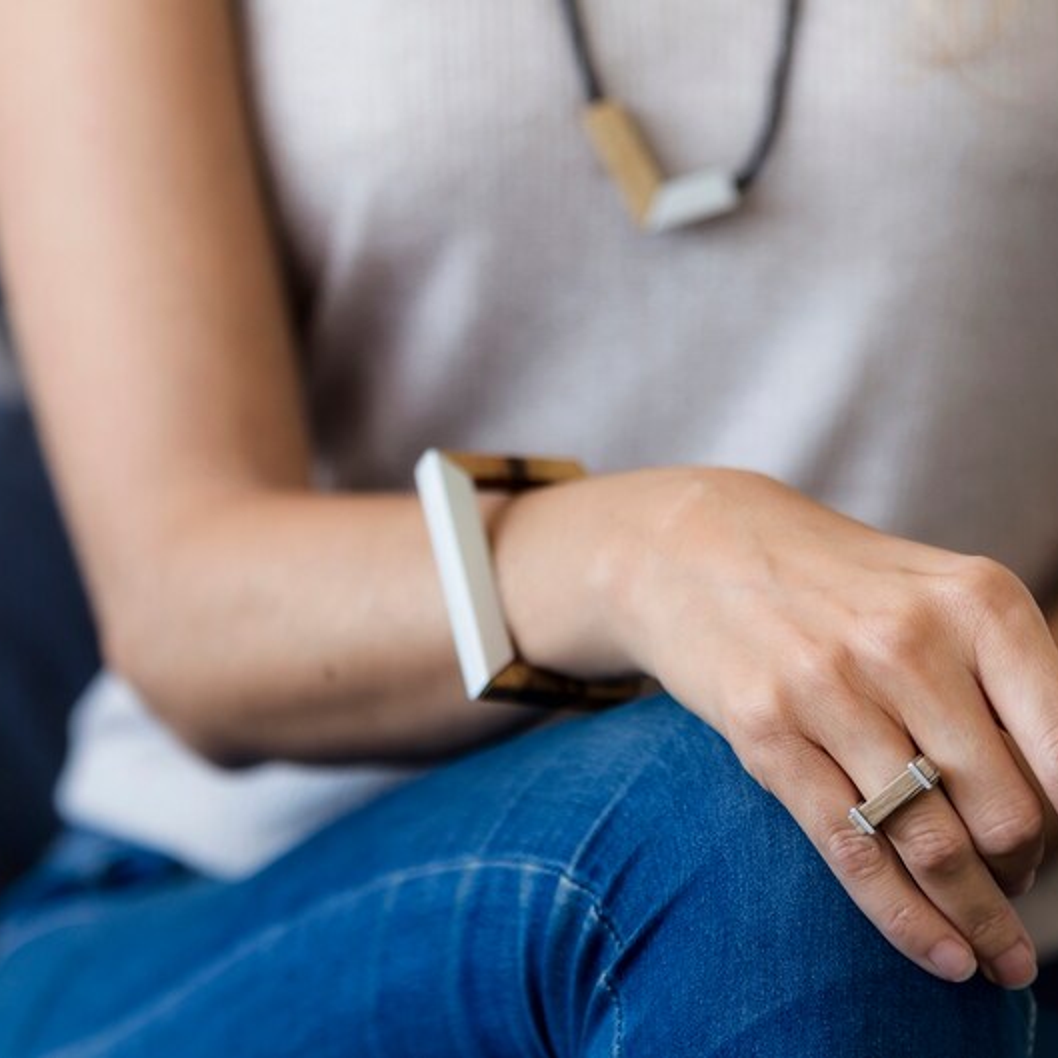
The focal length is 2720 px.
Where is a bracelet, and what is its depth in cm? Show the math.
Pixel: (479, 581)
Edge pixels: (447, 451), (543, 705)
Apparent size = sqrt((543 - 447)**2 + (705 - 451)**2) = 272 px
Actual size ~ 7.8 cm
Distance = focal length * actual size / apparent size = 2720 * 7.8 / 272 = 78.0 cm
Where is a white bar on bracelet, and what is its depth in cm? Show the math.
Pixel: (465, 571)
Edge pixels: (435, 449), (489, 685)
Apparent size = sqrt((489 - 435)**2 + (685 - 449)**2) = 242 px
Actual size ~ 7.0 cm
Distance = focal length * actual size / apparent size = 2720 * 7.0 / 242 = 78.7 cm
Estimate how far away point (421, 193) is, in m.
0.888
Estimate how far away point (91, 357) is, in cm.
88.1
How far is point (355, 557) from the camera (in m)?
0.817
